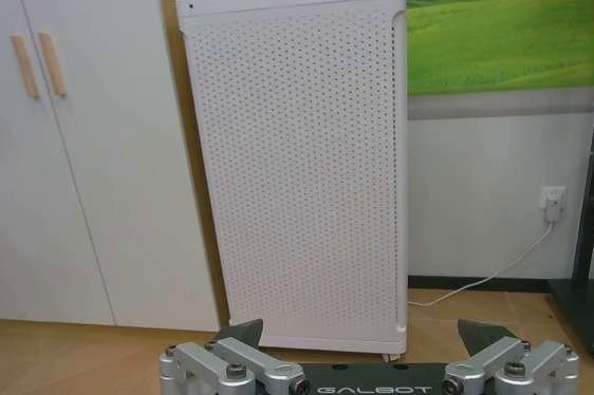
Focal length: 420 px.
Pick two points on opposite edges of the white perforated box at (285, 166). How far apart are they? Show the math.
Physical size ≈ 54.3 cm
Endpoints: (207, 167), (405, 165)
Size in pixels = √((405 - 207)² + (167 - 165)²) = 198 px
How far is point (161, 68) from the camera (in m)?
1.10
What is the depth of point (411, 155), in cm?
150.1
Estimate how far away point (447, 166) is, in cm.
154.3
